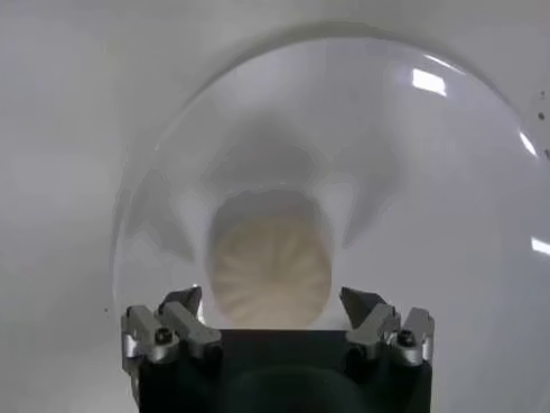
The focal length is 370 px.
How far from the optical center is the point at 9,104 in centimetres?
23.6

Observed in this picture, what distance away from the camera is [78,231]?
0.24 metres

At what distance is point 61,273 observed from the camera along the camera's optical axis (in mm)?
242

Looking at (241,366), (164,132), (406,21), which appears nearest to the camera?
(241,366)

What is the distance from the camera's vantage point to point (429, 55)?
0.25 metres

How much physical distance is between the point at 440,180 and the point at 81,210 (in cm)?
25.6

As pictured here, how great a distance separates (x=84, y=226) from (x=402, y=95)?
0.775 ft

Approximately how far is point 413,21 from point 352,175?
0.12 m

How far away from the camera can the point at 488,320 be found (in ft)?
0.92

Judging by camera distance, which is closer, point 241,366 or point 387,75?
point 241,366

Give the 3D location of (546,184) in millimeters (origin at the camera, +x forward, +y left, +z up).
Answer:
(278, -198, 16)

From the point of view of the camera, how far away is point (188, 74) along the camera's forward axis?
0.825ft

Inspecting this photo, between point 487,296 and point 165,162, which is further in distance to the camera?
point 487,296

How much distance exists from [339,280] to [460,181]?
0.12 metres

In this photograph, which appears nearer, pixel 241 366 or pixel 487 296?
pixel 241 366

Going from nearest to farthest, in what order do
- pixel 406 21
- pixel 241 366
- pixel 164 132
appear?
1. pixel 241 366
2. pixel 164 132
3. pixel 406 21

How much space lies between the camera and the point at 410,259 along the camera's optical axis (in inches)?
10.75

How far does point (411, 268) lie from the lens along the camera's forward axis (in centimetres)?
27.3

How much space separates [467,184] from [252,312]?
0.18 metres

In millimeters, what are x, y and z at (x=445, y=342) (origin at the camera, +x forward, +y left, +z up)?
(277, -126, -101)

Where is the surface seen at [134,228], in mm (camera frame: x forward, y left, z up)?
(233, 91, -14)

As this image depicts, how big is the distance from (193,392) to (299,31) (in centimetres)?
23.6

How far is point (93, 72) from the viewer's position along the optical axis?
0.797 ft
